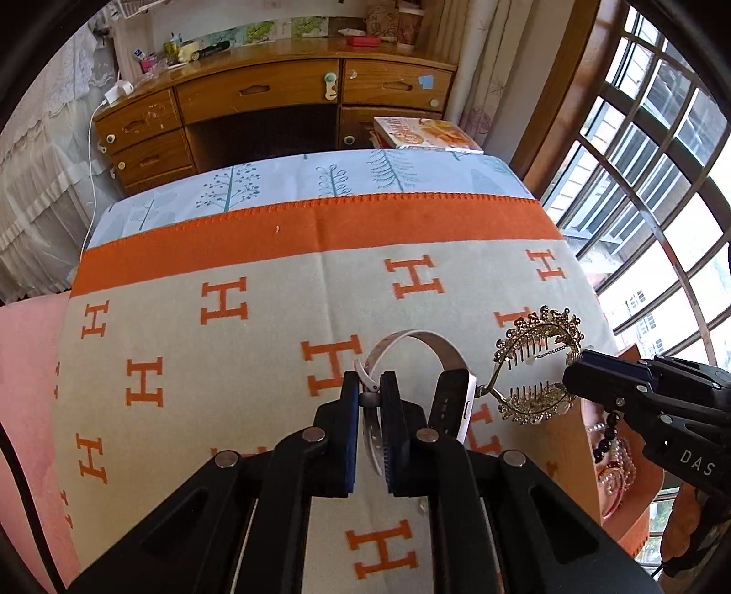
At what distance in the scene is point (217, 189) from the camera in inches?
11.77

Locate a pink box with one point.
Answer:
(646,474)

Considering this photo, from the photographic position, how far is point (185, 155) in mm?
694

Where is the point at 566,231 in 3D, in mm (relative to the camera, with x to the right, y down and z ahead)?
(1001, -389, 1083)

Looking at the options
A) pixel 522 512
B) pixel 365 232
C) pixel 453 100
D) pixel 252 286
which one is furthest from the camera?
pixel 453 100

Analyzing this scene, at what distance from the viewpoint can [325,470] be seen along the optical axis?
7.1 centimetres

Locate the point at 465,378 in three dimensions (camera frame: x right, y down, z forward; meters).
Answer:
(0.052, 0.035, 0.134)

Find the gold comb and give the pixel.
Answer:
(535,366)

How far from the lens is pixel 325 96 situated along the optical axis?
25.18 inches

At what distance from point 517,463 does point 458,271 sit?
22.2 centimetres

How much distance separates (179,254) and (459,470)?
303mm

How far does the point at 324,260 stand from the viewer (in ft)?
0.835

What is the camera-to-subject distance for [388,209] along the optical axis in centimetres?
29.3

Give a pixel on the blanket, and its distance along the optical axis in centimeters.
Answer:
(229, 366), 20.1 centimeters

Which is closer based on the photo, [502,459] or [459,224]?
[502,459]

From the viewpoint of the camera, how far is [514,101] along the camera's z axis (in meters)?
0.576

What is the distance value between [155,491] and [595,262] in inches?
77.82

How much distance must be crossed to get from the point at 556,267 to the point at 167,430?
0.434 meters

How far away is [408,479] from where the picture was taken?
0.215ft

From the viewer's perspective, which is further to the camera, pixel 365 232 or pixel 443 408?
pixel 365 232
